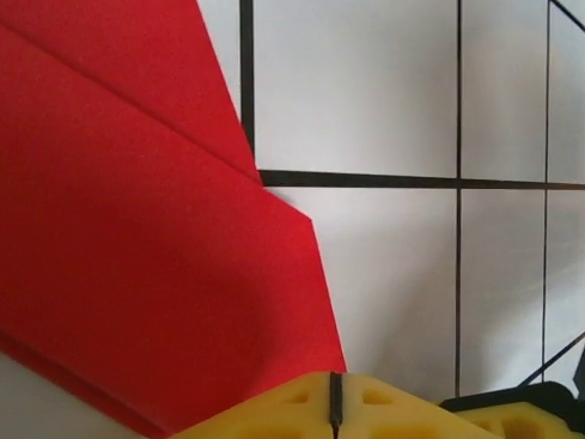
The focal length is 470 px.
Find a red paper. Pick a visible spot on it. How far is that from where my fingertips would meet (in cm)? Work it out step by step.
Where the fingertips would meet: pixel (336, 397), depth ≈ 9.4 cm
Red paper: pixel (120, 261), depth ≈ 8.4 cm
Ahead = object depth - fingertip depth = 8.4 - 9.4 = -1.0 cm
Right of the fingertips ≈ -3.9 cm
Down from the fingertips ≈ -2.8 cm
Straight-line distance = sqrt(ahead^2 + right^2 + down^2) = sqrt((-1.0)^2 + (-3.9)^2 + (-2.8)^2) = 4.9 cm
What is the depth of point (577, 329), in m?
0.31
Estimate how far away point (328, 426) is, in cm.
7.0
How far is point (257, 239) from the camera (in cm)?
10.7
